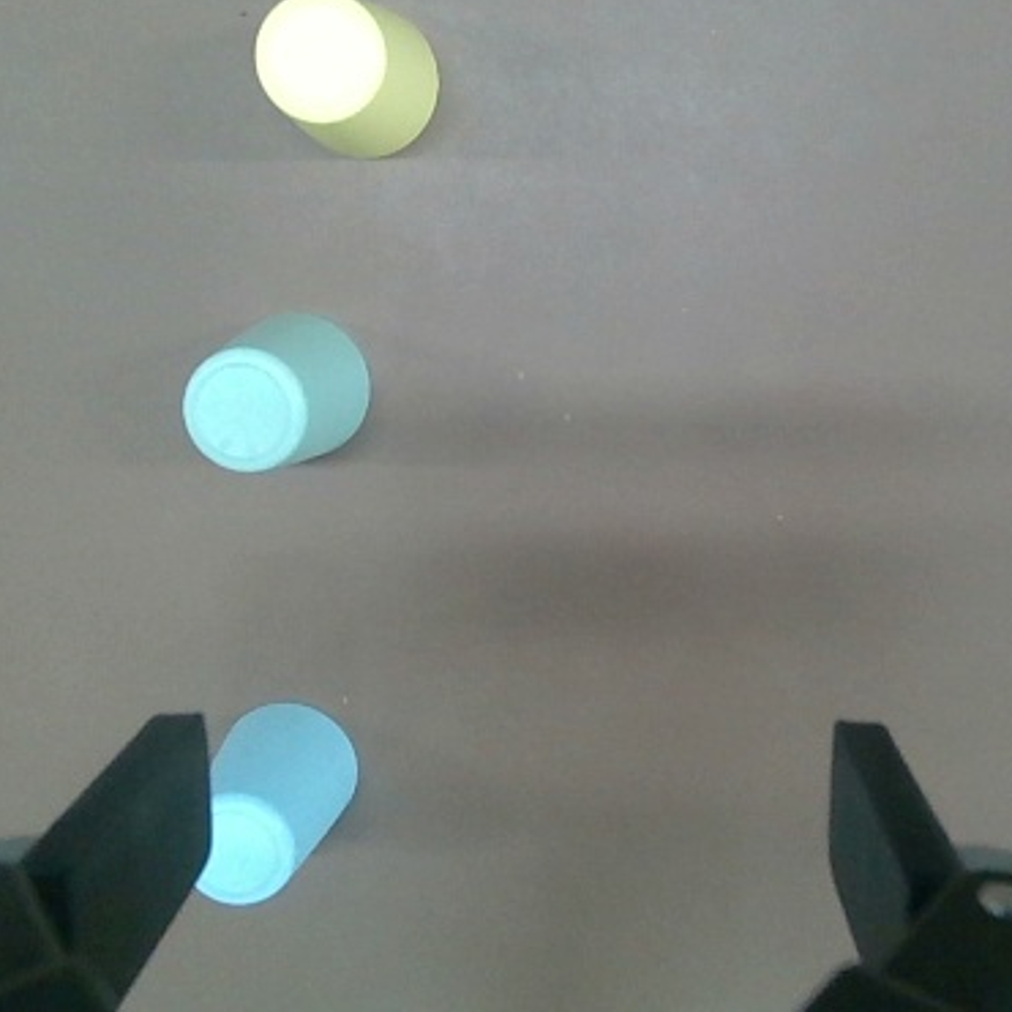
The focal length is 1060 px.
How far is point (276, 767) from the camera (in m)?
0.527
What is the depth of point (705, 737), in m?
0.573
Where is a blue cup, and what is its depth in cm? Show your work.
Location: (271, 800)
Edge pixels: (203, 896), (324, 714)
Size in the image = sqrt((324 - 203)^2 + (896 - 714)^2) = 219 px
Real size: about 10.4 cm
Distance = focal length * real size / size in the image = 1060 * 10.4 / 219 = 50.3 cm
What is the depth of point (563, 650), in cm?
56.9
